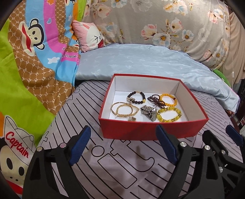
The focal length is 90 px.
> Say how far point (x=202, y=101) is from point (x=143, y=65).
A) 32.7 cm
B) 64.5 cm
A
> Say how far point (x=117, y=69) is from point (x=151, y=140).
A) 30.8 cm
B) 57.1 cm
C) 105.8 cm
A
> Say how far the lilac sheet @ (x=122, y=165) is from the pale blue quilt @ (x=137, y=61).
A) 48.7 cm
B) 22.8 cm
A
> Say how far the red box @ (x=151, y=131) is from point (x=94, y=83).
A) 19.0 cm
B) 43.1 cm
C) 28.6 cm
C
> Say how far point (x=172, y=97) is from point (x=157, y=80).
A) 78.1 cm
B) 36.7 cm
C) 8.1 cm
D) 17.3 cm
C
> Camera distance of the lilac sheet @ (x=122, y=165)?
A) 9.4 cm
B) 14.1 cm
C) 6.2 cm
B
> How far off is the red box @ (x=151, y=131) from whoever took this picture?
A) 34.1 cm
B) 15.6 cm
B
